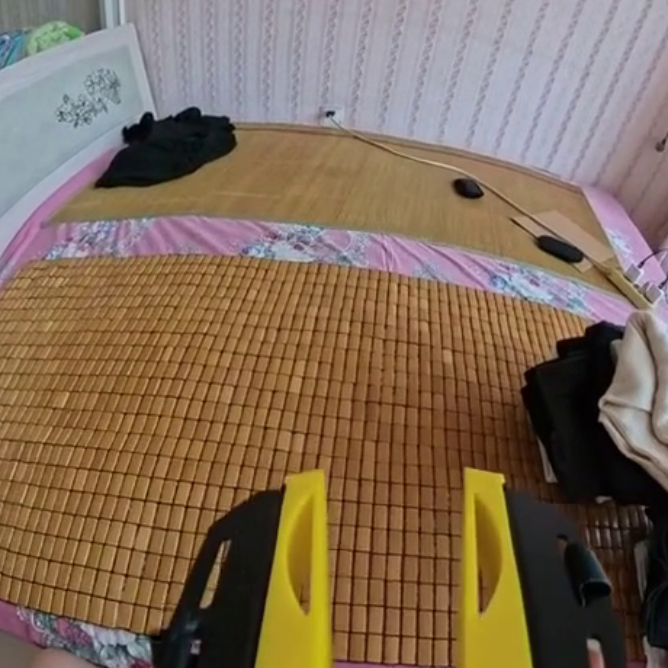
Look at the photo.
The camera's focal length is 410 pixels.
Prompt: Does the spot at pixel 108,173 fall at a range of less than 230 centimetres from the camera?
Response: yep

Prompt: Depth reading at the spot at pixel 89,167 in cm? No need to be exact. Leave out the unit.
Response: 157

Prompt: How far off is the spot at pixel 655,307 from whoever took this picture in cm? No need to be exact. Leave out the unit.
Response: 114

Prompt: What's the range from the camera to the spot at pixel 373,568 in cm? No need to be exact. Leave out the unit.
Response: 56

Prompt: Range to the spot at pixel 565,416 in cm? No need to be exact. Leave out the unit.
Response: 63

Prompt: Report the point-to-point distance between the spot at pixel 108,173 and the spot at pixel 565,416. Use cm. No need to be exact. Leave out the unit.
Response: 175

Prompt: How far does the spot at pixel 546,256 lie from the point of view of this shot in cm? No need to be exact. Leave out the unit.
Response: 127

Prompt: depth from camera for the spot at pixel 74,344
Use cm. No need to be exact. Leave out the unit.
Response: 90

